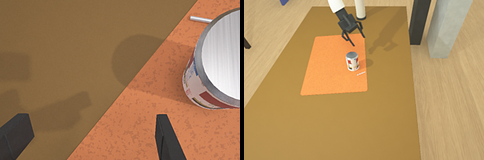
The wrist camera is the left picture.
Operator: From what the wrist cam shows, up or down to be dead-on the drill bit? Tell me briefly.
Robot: Up from the camera's view.
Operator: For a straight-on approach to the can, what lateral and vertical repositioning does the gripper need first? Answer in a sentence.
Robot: Slide 100 mm right and 40 mm up.
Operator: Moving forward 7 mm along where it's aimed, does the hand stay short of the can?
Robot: Yes
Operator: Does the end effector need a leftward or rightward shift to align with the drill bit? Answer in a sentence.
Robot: That's right.
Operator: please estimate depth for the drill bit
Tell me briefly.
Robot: Depth: 233 mm.
